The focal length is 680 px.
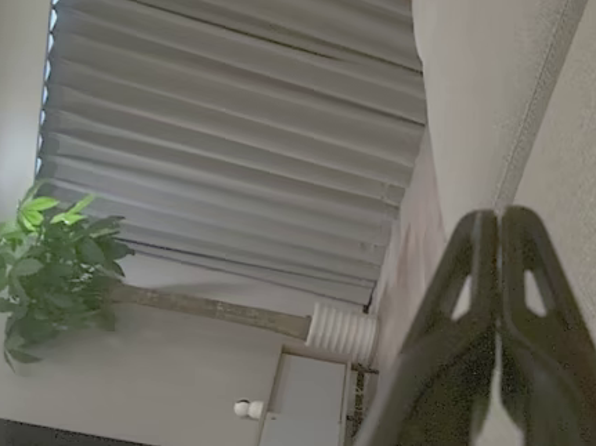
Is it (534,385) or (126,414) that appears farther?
(126,414)

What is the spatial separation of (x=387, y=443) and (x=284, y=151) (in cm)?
415.3

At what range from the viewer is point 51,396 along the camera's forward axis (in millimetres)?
3463

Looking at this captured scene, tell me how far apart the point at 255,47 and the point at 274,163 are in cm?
69.9

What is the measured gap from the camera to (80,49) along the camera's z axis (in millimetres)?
4070

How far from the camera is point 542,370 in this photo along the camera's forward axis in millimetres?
68

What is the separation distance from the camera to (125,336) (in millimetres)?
3919

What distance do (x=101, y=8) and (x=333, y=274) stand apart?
79.63 inches

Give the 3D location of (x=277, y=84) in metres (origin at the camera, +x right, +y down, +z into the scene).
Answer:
(-0.112, -0.789, 4.009)

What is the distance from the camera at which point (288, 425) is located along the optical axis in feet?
9.931

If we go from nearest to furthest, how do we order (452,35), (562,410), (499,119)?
(562,410), (499,119), (452,35)

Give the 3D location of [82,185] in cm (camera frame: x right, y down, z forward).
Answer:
(-121.6, -23.1, 446.4)

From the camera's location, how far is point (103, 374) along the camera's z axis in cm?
364.3

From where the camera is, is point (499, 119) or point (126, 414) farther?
point (126, 414)

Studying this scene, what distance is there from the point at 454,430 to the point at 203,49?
4.054 metres

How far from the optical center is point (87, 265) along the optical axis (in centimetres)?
374.8

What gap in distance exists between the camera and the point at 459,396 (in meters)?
0.071

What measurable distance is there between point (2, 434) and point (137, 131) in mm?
1770

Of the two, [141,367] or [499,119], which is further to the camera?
[141,367]

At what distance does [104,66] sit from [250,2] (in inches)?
35.04

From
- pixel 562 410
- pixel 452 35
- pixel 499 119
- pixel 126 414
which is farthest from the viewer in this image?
pixel 126 414

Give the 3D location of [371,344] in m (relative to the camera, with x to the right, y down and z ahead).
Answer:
(0.394, 0.655, 3.748)

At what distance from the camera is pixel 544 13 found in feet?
1.966
